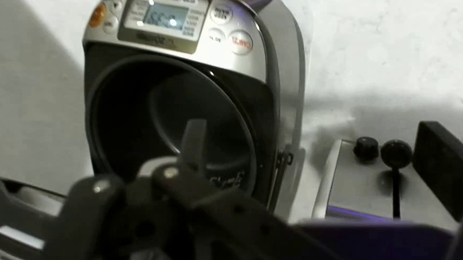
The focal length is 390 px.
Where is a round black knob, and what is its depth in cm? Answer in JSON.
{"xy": [396, 151], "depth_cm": 41.8}
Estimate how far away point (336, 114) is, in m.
0.517
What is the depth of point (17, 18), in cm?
64.4
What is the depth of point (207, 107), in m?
0.514
